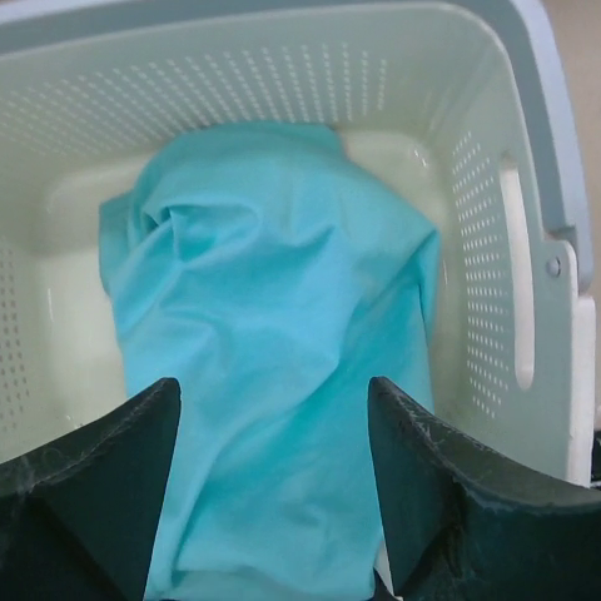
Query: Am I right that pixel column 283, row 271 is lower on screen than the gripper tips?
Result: no
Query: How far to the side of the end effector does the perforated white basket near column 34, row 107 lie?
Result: 148 mm to the left
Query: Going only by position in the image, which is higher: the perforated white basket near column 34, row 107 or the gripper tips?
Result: the perforated white basket near column 34, row 107
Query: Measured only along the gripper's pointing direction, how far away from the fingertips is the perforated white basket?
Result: 198 mm
